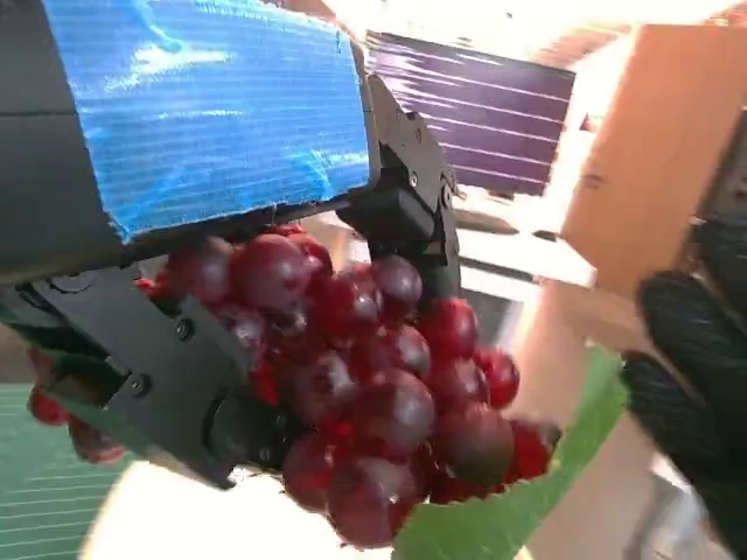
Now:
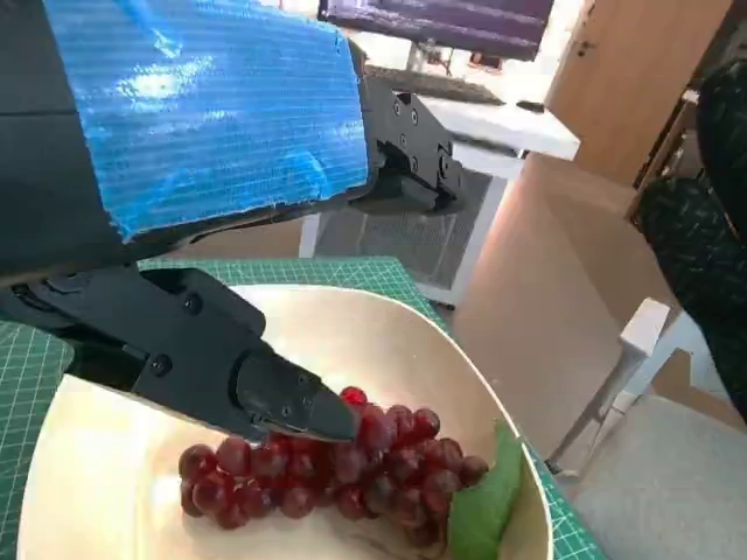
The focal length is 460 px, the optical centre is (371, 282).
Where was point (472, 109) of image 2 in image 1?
[489, 236]
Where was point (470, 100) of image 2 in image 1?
[488, 230]
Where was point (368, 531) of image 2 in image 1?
out of view
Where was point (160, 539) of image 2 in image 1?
out of view
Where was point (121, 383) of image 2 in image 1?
on the gripper
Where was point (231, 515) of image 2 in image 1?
out of view
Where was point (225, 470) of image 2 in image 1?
out of view
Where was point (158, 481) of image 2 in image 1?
out of view
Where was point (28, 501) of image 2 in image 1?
out of view
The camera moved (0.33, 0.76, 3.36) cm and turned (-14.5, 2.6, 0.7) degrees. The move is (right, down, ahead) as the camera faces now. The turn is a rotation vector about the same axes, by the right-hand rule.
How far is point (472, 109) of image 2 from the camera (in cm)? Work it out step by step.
Same point in image 1: (489, 236)
Lens distortion: small
With the camera's turn undone = (489, 236) rotated by (14.5, -2.6, -0.7) degrees = (472, 112)
Parallax in y = 112 − 109 = 3 px, too small to triangulate
Estimated depth ≈ 126.8 cm
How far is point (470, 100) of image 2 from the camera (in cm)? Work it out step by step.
Same point in image 1: (488, 230)
Lens distortion: small
With the camera's turn undone = (488, 230) rotated by (14.5, -2.6, -0.7) degrees = (471, 106)
Parallax in y = 106 − 100 = 6 px, too small to triangulate
Estimated depth ≈ 132.9 cm
